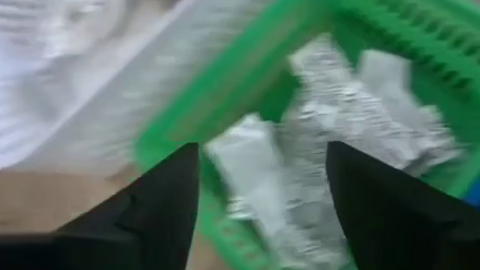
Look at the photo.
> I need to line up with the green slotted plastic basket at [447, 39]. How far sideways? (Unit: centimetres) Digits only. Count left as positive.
-8.9
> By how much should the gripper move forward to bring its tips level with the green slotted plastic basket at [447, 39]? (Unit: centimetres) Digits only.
7.0
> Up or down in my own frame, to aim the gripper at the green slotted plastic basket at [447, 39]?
up
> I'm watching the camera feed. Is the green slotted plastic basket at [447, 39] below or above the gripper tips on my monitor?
above
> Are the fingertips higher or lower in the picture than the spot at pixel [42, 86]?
lower
